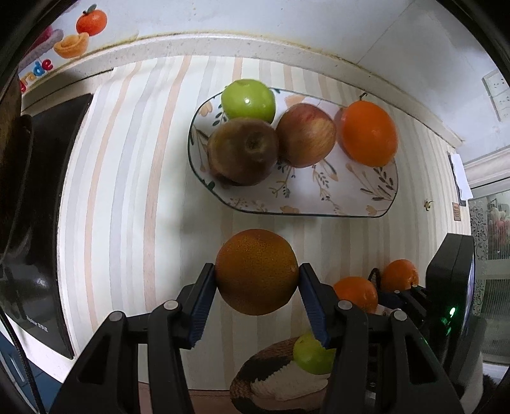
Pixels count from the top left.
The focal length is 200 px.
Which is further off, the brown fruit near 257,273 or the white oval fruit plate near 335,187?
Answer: The white oval fruit plate, I'd say.
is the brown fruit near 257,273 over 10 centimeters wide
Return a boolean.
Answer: False
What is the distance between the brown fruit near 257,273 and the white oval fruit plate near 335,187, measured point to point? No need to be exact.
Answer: ~16 centimeters
